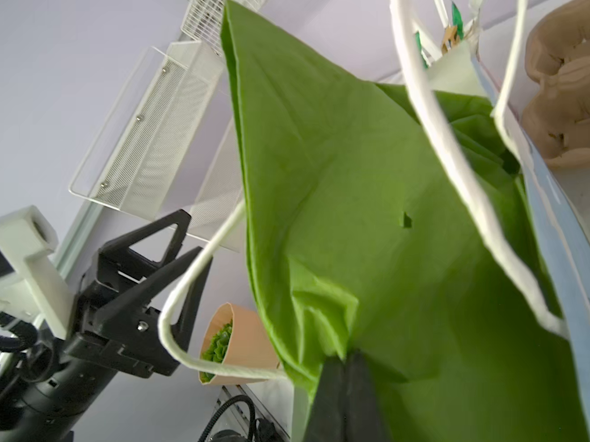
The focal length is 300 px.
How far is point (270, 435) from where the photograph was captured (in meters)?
0.550

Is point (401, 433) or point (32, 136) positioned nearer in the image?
point (401, 433)

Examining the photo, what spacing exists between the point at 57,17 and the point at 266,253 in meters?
0.762

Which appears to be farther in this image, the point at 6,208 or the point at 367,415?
the point at 6,208

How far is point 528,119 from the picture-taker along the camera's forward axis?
30.2cm

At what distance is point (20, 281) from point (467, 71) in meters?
0.312

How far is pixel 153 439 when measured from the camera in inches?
29.63

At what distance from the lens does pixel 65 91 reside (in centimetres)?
63.2

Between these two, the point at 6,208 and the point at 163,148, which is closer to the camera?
the point at 163,148

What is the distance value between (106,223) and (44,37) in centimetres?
33.7

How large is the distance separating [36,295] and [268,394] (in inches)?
18.98

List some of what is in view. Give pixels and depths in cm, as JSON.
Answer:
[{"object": "cardboard cup carrier", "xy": [587, 79], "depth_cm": 26.1}]

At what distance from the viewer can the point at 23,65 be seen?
605mm

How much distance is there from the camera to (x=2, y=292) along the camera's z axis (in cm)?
24.6

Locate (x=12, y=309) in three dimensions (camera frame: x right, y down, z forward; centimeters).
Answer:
(-19.7, 5.7, 25.5)

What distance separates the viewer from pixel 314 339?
0.092 m

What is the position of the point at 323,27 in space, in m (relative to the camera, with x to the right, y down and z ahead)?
(0.068, -0.413, 0.656)

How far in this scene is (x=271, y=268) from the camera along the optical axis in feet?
0.328
